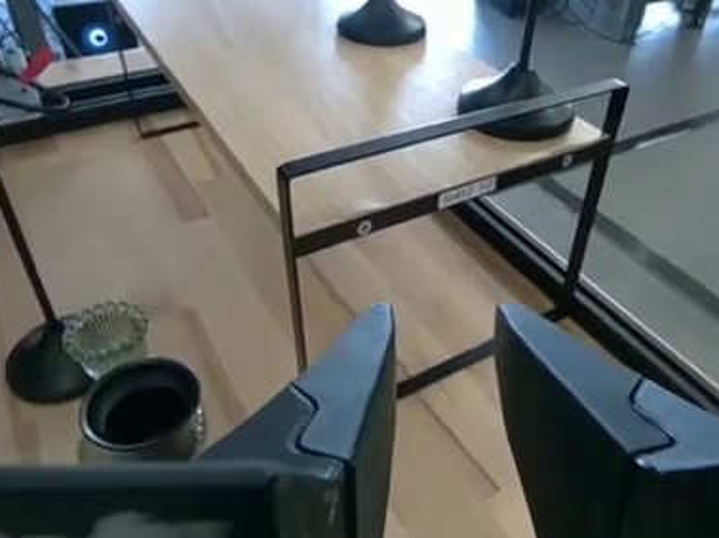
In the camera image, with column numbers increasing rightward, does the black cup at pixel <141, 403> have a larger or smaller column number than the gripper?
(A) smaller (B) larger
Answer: A
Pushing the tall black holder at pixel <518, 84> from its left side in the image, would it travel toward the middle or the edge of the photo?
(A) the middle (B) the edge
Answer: B
